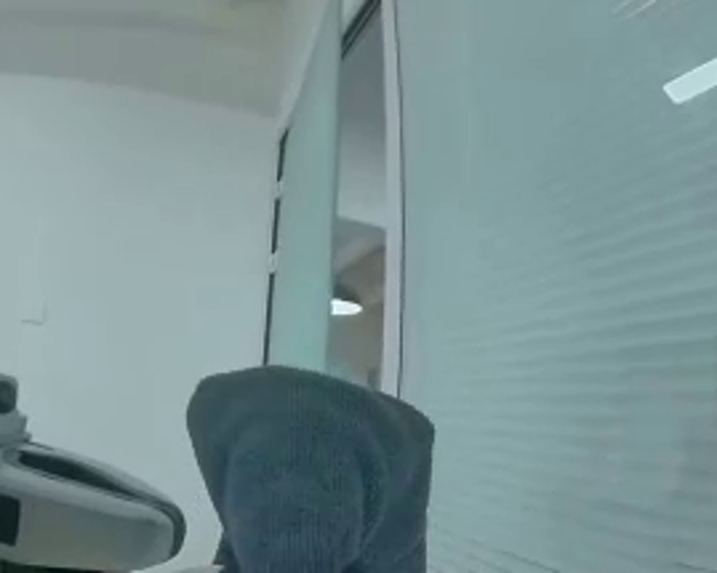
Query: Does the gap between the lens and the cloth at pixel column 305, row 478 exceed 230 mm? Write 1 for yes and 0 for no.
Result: 0
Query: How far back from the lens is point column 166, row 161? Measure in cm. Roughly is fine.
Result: Roughly 153 cm.
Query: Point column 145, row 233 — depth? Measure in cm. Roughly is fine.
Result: It's 143 cm away.
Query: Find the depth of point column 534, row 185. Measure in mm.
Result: I'd say 530 mm.
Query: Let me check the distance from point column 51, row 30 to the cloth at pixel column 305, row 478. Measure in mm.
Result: Estimated: 2408 mm.
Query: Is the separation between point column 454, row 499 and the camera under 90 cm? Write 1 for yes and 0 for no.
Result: 1
